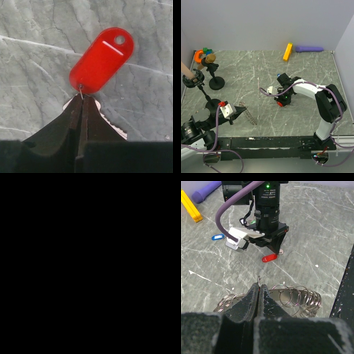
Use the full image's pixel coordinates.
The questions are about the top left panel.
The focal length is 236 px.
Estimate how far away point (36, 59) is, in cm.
14.6
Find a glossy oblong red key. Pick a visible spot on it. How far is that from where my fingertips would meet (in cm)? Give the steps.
Where the fingertips would meet: pixel (82, 100), depth ≈ 14.9 cm
Glossy oblong red key: pixel (101, 60), depth ≈ 13.7 cm
Ahead = object depth − fingertip depth = 13.7 − 14.9 = -1.2 cm
Right of the fingertips ≈ 1.1 cm
Down from the fingertips ≈ -2.5 cm
Total distance = √(ahead² + right² + down²) = √((-1.2)² + 1.1² + (-2.5)²) = 3.0 cm
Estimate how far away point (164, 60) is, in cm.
13.8
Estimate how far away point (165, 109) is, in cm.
15.7
